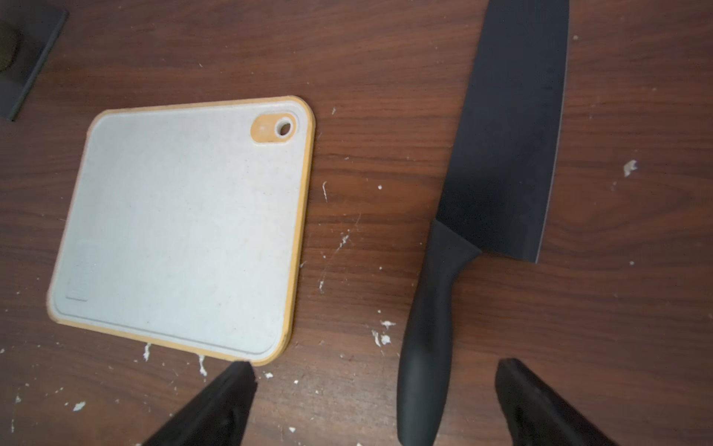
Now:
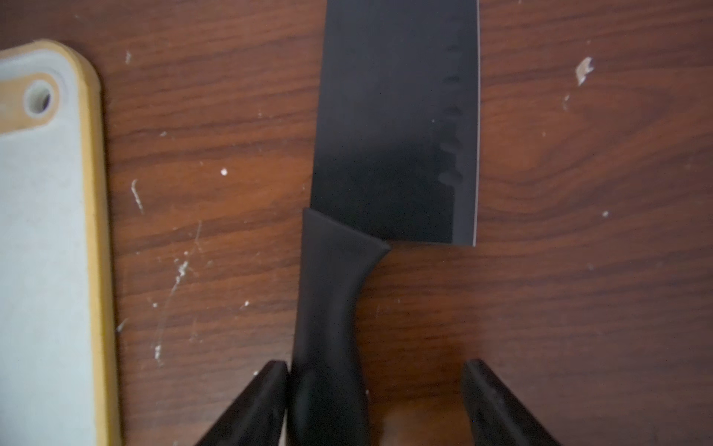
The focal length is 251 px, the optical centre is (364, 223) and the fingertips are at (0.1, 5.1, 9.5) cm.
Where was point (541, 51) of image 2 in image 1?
[601, 150]
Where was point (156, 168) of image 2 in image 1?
[339, 177]
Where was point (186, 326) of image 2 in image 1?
[341, 273]
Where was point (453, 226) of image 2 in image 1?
[523, 248]
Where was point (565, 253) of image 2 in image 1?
[598, 282]
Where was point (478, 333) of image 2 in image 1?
[529, 320]
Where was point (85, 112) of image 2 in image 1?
[308, 139]
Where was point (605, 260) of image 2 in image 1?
[627, 293]
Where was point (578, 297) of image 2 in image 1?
[603, 313]
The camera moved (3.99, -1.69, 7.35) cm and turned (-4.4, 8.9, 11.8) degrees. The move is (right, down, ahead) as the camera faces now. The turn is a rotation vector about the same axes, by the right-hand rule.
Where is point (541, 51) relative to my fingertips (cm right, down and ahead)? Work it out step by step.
Match in image 1: (601, 150)
Lens distortion: small
Corrected for the turn = (601, 150) rotated by (4.4, -8.9, -11.8) degrees = (523, 99)
Shift in y = 99 - 51 = 48 px
Pixels from centre = 99 - 223 = -124 px
Depth = (focal length * move down - pixels from centre * move ahead) / shift = (251 * (-1.69) - (-124) * 7.35) / 48 = (-424.19 - (-911.4)) / 48 = 487.21 / 48 = 10.2 cm
Right of the camera ≈ 7.3 cm
Down from the camera ≈ -6.6 cm
From the fingertips = (right, down, depth) - fingertips = (7.3, -6.6, 10.2) - (0.1, 5.1, 9.5) = (7.2, -11.7, 0.7) cm
Would closing now pinch that exact spot? no
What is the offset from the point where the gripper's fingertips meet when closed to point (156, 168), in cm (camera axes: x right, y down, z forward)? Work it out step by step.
Match in image 1: (339, 177)
Lens distortion: small
Corrected for the turn = (339, 177) rotated by (4.4, -8.9, -11.8) degrees = (287, 166)
Shift in x = 287 - 156 = 131 px
Pixels from centre = 287 - 364 = -77 px
Depth = (focal length * move right - pixels from centre * move ahead) / shift = (251 * 3.99 - (-77) * 7.35) / 131 = (1001.49 - (-565.95)) / 131 = 1567.44 / 131 = 12.0 cm
Right of the camera ≈ -10.0 cm
Down from the camera ≈ -2.4 cm
From the fingertips = (right, down, depth) - fingertips = (-10.0, -2.4, 12.0) - (0.1, 5.1, 9.5) = (-10.1, -7.5, 2.5) cm
Would closing now pinch that exact spot? no
